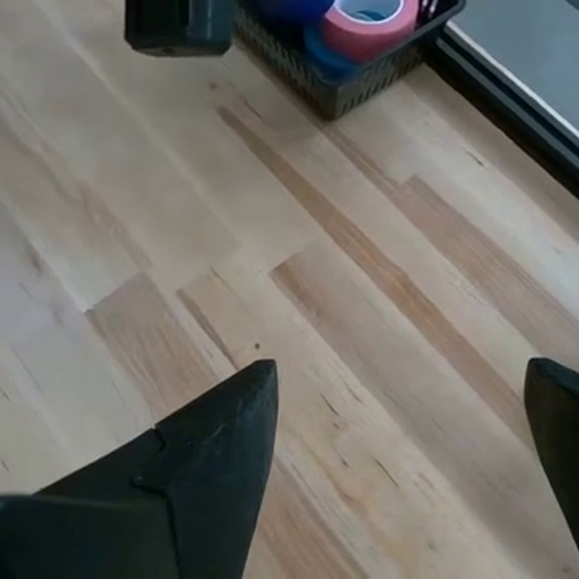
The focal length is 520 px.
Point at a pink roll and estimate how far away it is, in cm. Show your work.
Location: (367, 24)
Opposite edges: (320, 31), (412, 31)
Span in the image = 412 − 320 = 92 px
Real span ≈ 5.5 cm
Depth = focal length × real span ÷ span in the image = 520 × 5.5 ÷ 92 = 31.1 cm
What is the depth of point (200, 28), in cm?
22.2
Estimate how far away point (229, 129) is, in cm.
33.2
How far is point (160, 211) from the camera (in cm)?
30.6
